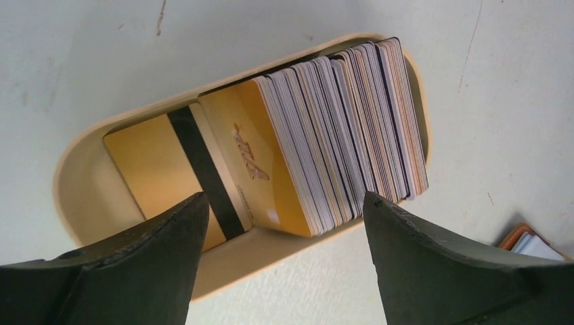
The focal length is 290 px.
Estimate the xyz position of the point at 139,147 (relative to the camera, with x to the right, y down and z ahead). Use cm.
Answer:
(-8.4, -0.9, 16.3)

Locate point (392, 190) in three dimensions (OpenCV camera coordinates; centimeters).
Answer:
(5.4, 1.4, 15.1)

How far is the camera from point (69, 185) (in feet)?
0.530

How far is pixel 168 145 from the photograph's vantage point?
0.548ft

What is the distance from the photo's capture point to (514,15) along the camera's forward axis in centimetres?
21.1

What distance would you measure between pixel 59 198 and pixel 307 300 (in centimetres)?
18.0

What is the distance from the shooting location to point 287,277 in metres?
0.216

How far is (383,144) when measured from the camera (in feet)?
0.477

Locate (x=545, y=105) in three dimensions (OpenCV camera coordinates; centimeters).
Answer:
(21.3, -4.8, 23.9)

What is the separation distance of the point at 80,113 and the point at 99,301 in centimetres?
13.2

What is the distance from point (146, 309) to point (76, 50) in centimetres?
14.0

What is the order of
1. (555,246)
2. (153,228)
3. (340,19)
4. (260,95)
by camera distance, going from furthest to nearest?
1. (555,246)
2. (340,19)
3. (260,95)
4. (153,228)

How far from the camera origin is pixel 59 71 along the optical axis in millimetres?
150

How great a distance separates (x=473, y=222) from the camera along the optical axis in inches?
9.87

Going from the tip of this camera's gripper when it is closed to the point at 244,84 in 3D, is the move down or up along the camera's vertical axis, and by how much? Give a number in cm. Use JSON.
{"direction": "up", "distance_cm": 5.4}

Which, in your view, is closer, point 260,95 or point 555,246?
point 260,95

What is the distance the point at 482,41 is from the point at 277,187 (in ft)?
0.617

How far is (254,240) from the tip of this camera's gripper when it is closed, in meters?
0.048

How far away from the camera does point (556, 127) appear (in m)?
0.248

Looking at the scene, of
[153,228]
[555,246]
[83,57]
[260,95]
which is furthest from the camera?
[555,246]

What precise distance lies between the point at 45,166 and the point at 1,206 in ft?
0.104

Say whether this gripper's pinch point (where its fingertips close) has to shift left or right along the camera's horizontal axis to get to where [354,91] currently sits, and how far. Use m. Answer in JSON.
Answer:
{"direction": "right", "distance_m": 0.032}

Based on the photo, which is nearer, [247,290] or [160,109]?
[160,109]

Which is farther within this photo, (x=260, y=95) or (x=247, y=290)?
(x=247, y=290)

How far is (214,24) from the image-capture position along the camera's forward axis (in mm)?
163

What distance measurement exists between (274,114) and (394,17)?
0.121 meters

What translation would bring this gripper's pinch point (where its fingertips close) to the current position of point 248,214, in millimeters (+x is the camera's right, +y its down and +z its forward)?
(-24, 15, 40)
